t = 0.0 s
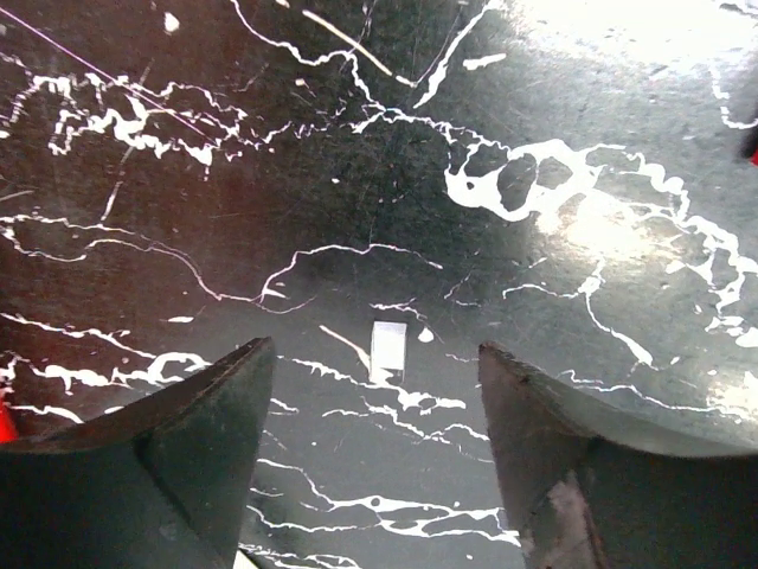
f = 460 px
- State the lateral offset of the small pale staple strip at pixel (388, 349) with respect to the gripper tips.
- Seen from the wrist camera, the small pale staple strip at pixel (388, 349) is offset from the fingertips by 5 millimeters right.
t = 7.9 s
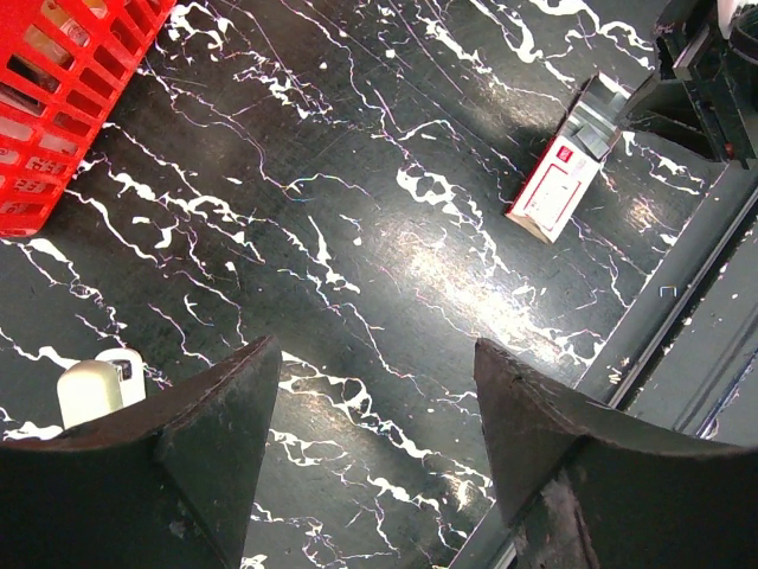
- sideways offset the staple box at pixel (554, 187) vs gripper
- The arm's lateral step to align the jaws with the staple box at pixel (554, 187) is 126 millimeters right.
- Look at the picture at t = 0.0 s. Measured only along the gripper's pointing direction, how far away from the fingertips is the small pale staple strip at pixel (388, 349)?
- The axial distance from the jaws to the small pale staple strip at pixel (388, 349) is 13 millimeters.
